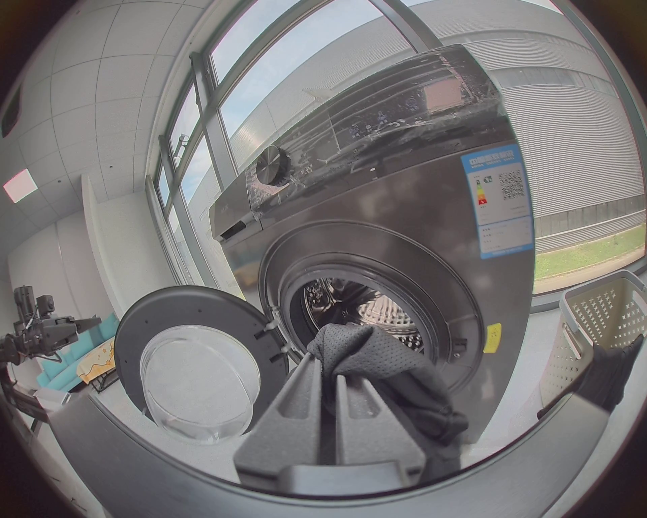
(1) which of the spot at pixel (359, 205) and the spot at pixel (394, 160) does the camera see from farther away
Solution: The spot at pixel (359, 205)
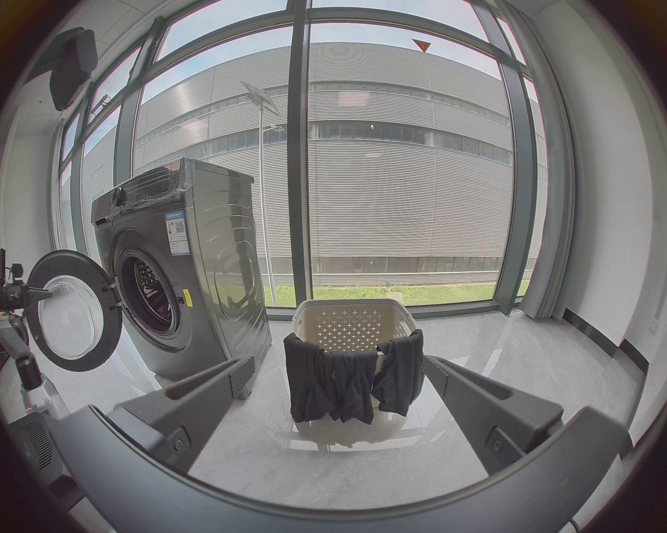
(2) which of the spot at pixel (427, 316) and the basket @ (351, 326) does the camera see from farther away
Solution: The spot at pixel (427, 316)
